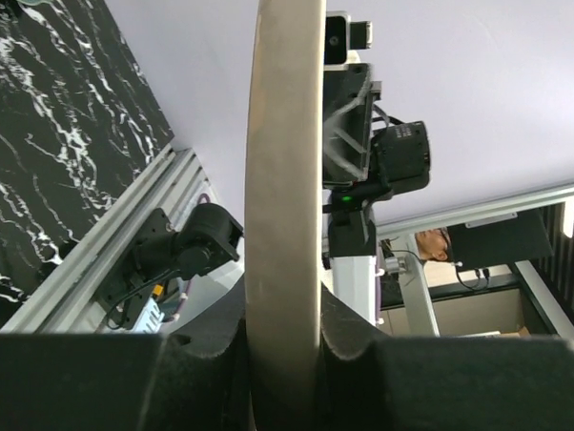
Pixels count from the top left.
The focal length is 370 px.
Taking depth into account, the surface at (x=71, y=134) and the surface at (x=117, y=248) are 0.153 meters apart.
The distance from the camera to the surface at (x=11, y=281) is 0.347 meters.
Of the two, the surface at (x=249, y=228) and the surface at (x=331, y=114), the farther is the surface at (x=331, y=114).
